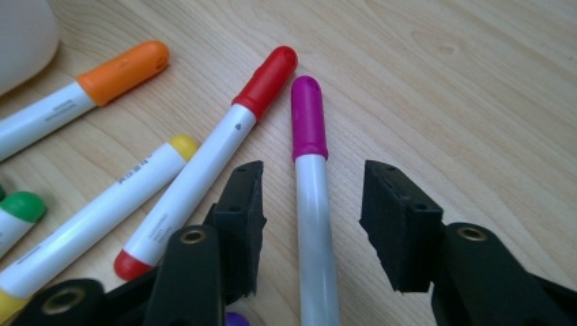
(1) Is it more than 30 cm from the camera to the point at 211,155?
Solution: no
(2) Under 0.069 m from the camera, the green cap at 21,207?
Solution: no
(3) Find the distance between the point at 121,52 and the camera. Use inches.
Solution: 6.8 in
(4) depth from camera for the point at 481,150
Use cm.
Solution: 15.7 cm
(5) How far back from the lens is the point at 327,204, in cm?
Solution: 10.4 cm
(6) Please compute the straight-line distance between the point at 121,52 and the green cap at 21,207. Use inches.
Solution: 3.9 in
